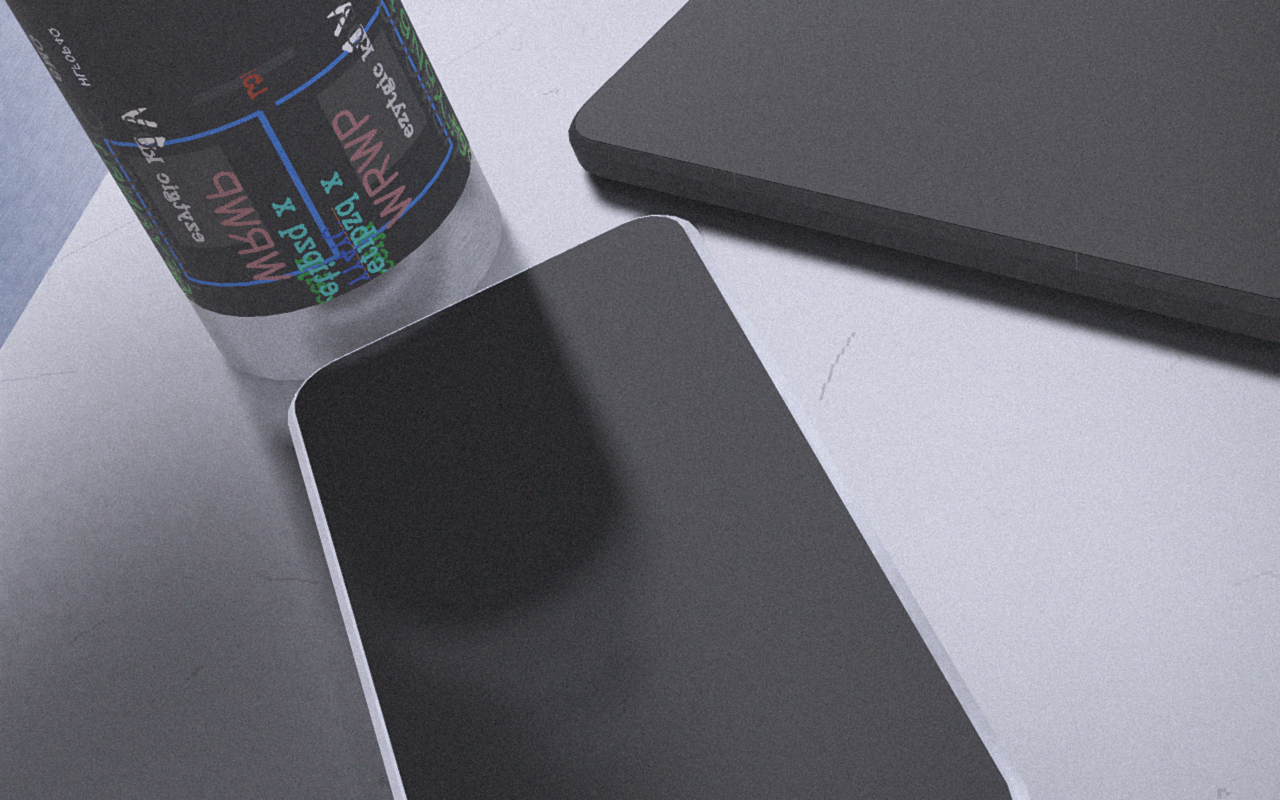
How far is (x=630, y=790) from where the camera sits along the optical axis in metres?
0.30

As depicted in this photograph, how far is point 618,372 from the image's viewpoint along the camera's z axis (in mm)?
365

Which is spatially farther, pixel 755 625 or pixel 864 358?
pixel 864 358

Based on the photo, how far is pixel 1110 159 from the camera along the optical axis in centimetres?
36.2

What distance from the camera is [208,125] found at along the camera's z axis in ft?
1.21

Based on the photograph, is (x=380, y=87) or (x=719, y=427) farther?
(x=380, y=87)

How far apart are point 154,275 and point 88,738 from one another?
0.386ft

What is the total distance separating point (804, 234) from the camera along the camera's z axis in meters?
0.39

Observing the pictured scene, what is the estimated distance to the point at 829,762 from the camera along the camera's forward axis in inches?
11.57

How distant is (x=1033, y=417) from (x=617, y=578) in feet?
0.21

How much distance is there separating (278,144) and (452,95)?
0.290 ft

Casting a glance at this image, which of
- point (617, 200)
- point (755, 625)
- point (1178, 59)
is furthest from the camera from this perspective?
point (617, 200)

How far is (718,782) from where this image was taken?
0.976 ft

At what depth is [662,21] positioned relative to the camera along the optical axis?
17.79 inches

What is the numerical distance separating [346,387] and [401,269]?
0.078ft

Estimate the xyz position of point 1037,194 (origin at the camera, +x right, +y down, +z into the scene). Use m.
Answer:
(0.061, -0.032, 0.362)

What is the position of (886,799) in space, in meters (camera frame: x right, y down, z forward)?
(0.030, 0.049, 0.287)

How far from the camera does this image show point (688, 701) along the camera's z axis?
309 mm

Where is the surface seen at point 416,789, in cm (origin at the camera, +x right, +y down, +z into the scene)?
(-3.0, 5.2, 31.4)

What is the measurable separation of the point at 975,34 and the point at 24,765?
0.641 feet

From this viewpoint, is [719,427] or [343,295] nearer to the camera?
[719,427]

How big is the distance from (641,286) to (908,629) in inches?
3.71

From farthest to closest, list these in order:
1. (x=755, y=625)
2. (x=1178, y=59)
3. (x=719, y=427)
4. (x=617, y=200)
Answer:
(x=617, y=200), (x=1178, y=59), (x=719, y=427), (x=755, y=625)
